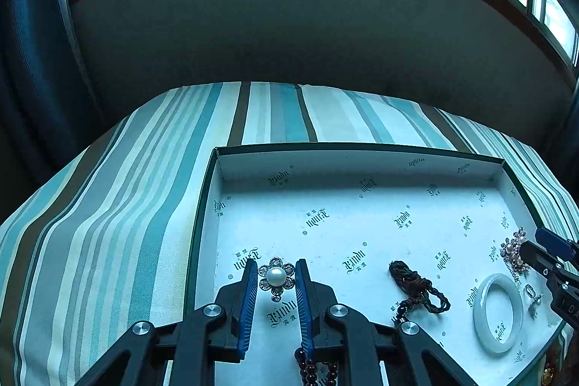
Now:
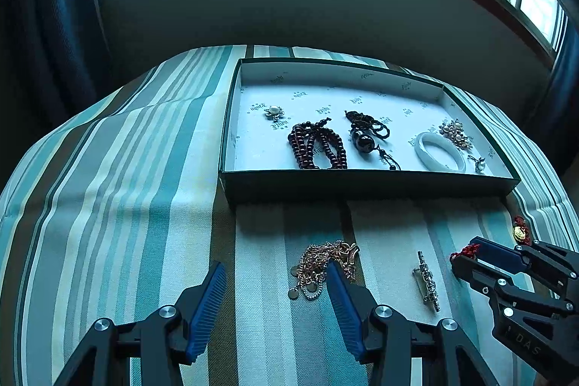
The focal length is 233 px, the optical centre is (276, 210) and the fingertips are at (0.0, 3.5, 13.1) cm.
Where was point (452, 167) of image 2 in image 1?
[505, 323]
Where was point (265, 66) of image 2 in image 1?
[259, 159]
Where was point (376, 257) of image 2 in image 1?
out of view
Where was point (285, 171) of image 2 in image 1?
out of view
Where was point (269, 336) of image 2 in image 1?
out of view
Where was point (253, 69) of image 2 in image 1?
[239, 163]
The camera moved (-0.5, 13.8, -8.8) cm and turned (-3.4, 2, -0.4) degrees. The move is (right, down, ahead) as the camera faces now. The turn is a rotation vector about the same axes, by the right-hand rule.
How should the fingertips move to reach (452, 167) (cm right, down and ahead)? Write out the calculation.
Same point in image 1: (505, 323)
Lens distortion: too large to triangulate
Estimated depth ≈ 20.6 cm
Right of the camera ≈ 19.9 cm
Down from the camera ≈ -4.9 cm
Offset = (right, down, depth) − fingertips = (19.9, -4.9, 20.6) − (0.0, 3.5, 13.1) = (19.9, -8.4, 7.5) cm
Between the fingers? no
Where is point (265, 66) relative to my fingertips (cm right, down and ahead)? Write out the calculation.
Same point in image 1: (259, 159)
Lens distortion: too large to triangulate
Estimated depth ≈ 26.4 cm
Right of the camera ≈ -1.6 cm
Down from the camera ≈ -18.9 cm
Offset = (right, down, depth) − fingertips = (-1.6, -18.9, 26.4) − (0.0, 3.5, 13.1) = (-1.6, -22.4, 13.3) cm
Between the fingers? no
